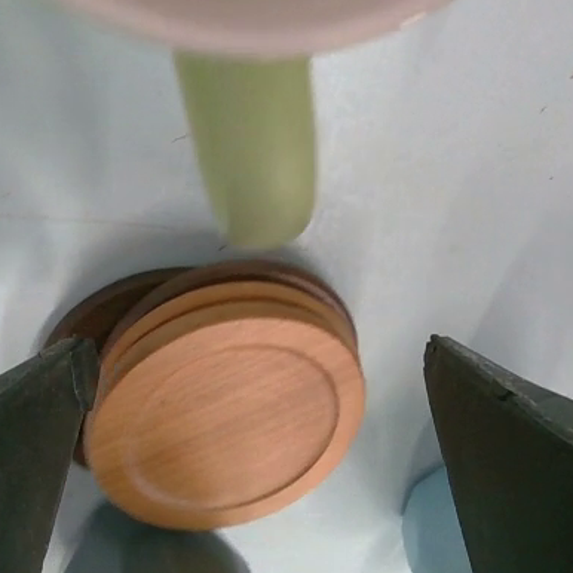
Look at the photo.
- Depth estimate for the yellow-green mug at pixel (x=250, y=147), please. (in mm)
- Approximately 81 mm
